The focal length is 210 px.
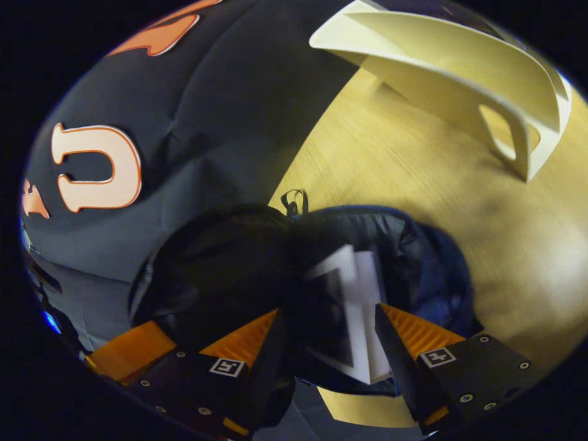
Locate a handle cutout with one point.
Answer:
(502,131)

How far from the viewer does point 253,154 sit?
1.502 feet

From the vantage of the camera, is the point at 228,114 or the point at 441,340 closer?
the point at 441,340

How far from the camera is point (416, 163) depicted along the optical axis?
0.706 feet

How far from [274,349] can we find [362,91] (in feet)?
1.496

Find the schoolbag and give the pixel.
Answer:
(431, 269)

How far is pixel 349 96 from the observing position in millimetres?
341

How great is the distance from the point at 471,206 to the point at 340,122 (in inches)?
12.36

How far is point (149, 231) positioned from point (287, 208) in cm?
41.2

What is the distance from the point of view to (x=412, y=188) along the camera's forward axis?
22.0 centimetres

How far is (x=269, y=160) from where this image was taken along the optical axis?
493 mm

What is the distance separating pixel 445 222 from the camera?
177 mm

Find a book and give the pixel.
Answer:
[356, 308]

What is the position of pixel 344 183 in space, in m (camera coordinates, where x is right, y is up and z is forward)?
(0.087, 0.075, 0.345)

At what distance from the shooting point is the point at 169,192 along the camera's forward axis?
1.430 feet

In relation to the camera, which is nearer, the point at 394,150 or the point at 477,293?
the point at 477,293

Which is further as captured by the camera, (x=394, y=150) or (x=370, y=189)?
(x=370, y=189)

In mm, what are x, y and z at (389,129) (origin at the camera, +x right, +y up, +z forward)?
(139, 159, 255)

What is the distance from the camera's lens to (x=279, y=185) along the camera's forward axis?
0.586m

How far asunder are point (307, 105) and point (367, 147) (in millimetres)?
195
